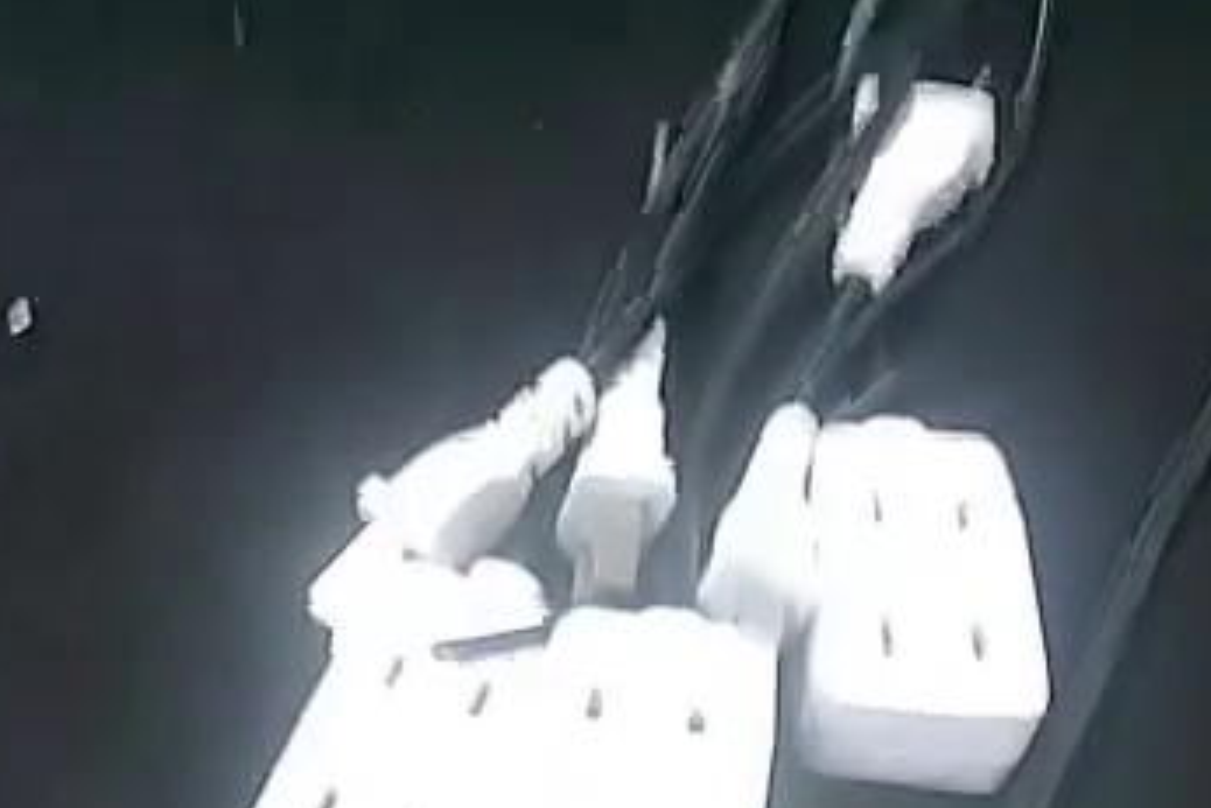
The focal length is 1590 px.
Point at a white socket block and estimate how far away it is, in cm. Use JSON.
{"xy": [929, 662], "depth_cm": 21.1}
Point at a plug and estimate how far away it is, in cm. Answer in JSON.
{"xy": [936, 155], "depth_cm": 28.1}
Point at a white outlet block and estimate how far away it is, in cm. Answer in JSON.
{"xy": [635, 732], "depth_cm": 18.6}
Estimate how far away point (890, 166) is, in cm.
28.1
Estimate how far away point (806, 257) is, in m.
0.280
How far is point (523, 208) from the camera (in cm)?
29.3
